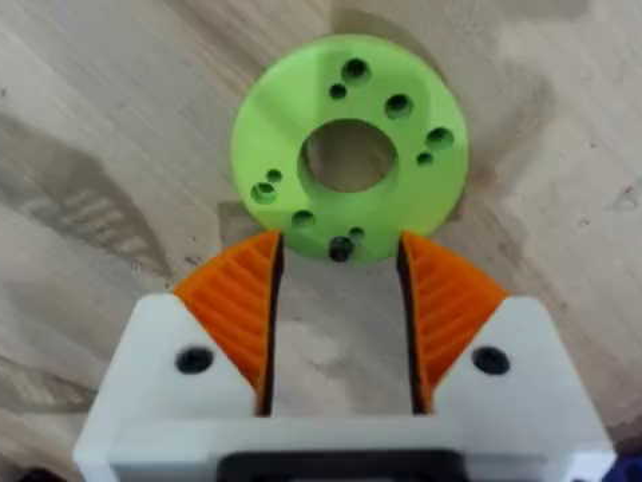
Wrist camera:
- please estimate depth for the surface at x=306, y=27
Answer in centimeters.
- 17.6 centimeters.
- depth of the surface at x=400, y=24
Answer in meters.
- 0.174 meters.
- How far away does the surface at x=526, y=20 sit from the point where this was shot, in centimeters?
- 17.0 centimeters.
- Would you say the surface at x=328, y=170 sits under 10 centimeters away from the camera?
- No.
